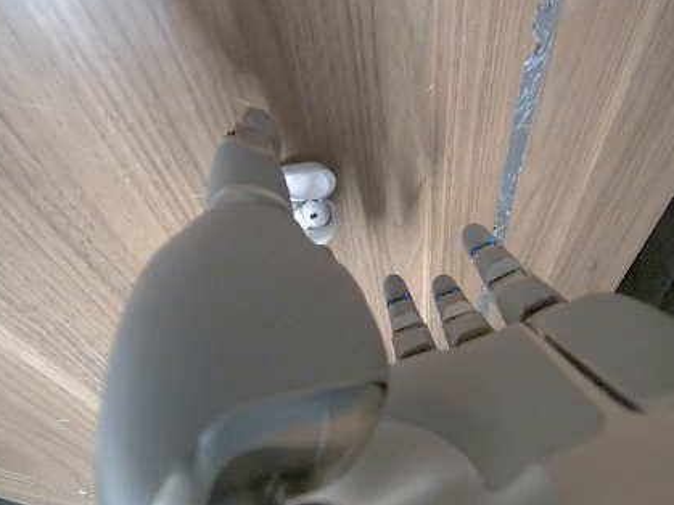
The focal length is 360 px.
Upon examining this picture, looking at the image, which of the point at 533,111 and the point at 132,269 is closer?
the point at 132,269

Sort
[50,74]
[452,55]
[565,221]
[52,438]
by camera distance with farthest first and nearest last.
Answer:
1. [565,221]
2. [52,438]
3. [452,55]
4. [50,74]

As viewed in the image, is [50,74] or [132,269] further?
[132,269]

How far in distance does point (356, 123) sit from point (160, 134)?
10.0 cm

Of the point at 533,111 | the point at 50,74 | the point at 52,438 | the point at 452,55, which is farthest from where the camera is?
the point at 52,438

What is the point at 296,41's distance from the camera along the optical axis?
0.559ft

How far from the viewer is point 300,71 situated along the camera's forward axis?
0.179 meters

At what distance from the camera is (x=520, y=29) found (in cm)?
20.7

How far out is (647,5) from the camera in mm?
229

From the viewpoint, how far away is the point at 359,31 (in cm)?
17.8

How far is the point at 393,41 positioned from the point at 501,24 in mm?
69

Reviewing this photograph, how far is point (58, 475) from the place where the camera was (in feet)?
0.990

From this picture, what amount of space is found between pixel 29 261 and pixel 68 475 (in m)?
0.217

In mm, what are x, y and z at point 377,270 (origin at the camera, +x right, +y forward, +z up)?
(34, 292, -14)

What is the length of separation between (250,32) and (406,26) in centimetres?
7.8

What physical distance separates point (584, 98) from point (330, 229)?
214 millimetres

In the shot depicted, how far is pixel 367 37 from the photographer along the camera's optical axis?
0.592 ft

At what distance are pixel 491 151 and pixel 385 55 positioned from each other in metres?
0.115

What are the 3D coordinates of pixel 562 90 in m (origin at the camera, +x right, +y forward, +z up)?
(0.159, 0.247, 0.104)

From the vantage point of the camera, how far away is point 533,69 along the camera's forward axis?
8.98 inches

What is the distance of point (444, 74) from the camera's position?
0.208 metres

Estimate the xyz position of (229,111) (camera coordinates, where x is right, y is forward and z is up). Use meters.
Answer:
(-0.051, 0.179, 0.062)

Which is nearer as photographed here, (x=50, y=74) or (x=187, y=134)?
(x=50, y=74)
